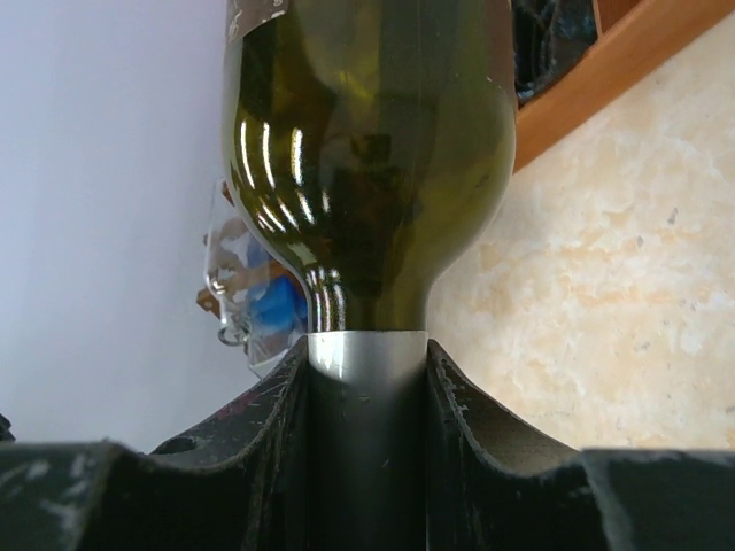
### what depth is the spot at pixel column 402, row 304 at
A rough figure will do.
11cm

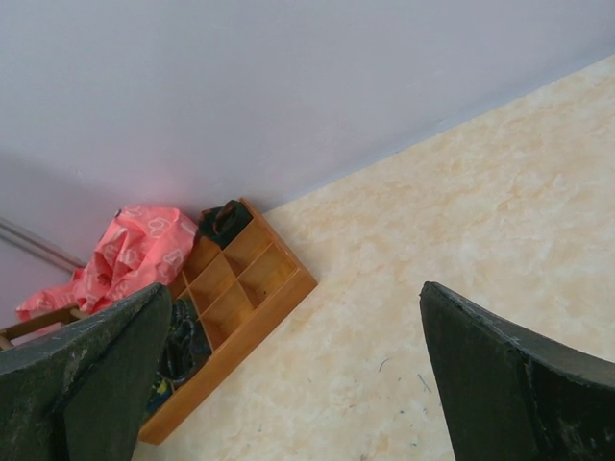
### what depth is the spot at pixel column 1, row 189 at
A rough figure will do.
80cm

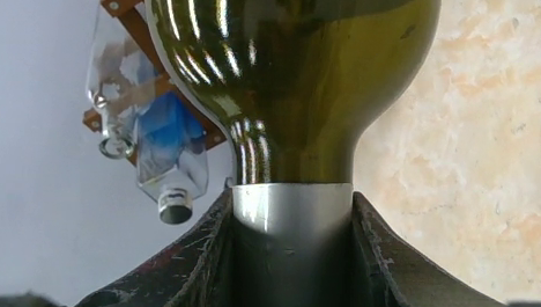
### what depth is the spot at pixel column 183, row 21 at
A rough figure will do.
10cm

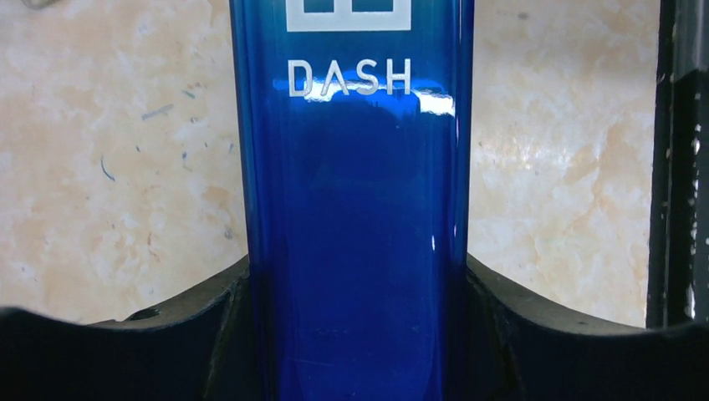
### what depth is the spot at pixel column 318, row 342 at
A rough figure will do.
9cm

